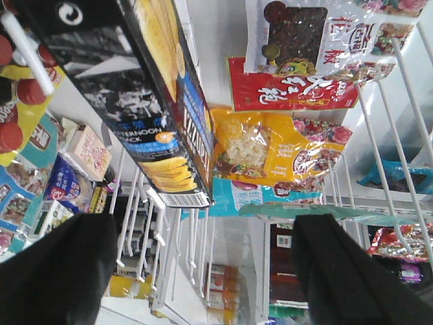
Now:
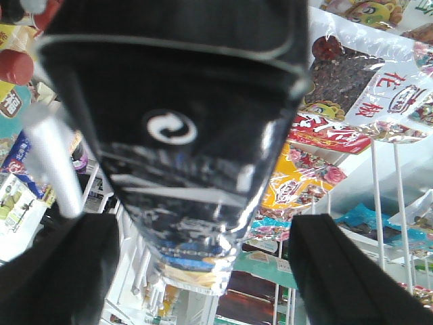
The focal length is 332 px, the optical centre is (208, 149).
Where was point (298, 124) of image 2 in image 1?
[287, 92]
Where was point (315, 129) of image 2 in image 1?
[304, 92]
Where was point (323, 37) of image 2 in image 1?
[270, 4]
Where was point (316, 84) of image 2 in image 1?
[280, 46]
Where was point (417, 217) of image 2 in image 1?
out of view
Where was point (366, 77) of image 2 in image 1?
[318, 27]
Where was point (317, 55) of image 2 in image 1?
[271, 20]
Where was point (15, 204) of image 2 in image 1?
hidden
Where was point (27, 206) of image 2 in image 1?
hidden
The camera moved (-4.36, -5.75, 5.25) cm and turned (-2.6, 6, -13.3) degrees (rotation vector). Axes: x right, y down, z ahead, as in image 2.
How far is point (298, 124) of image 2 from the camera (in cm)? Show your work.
Match in image 1: (287, 92)
Lens distortion: small
Without the rotation = (287, 92) rotated by (2.6, -6, 13.3) degrees = (264, 93)
Disparity in x = 264 - 298 = -34 px
Pixels from centre = 264 - 208 = 56 px
Depth = (focal length * move right - pixels from centre * move ahead) / disparity = (332 * (-4.36) - 56 * 5.25) / (-34) = (-1447.52 - 294) / (-34) = -1741.52 / (-34) = 51.2 cm
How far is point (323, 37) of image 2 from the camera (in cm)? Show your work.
Match in image 1: (270, 4)
Lens distortion: small
Without the rotation = (270, 4) rotated by (2.6, -6, 13.3) degrees = (269, 3)
Disparity in x = 269 - 323 = -54 px
Pixels from centre = 269 - 208 = 61 px
Depth = (focal length * move right - pixels from centre * move ahead) / disparity = (332 * (-4.36) - 61 * 5.25) / (-54) = (-1447.52 - 320.25) / (-54) = -1767.77 / (-54) = 32.7 cm
